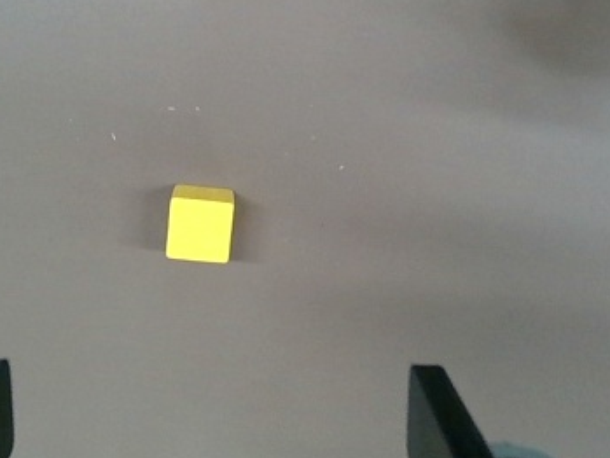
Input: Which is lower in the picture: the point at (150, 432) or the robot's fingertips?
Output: the point at (150, 432)
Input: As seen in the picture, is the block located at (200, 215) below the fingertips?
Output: no
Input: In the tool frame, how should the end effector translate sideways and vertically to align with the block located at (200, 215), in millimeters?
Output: left 34 mm; down 46 mm
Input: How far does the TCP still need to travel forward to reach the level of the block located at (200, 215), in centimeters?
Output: 36.8 cm
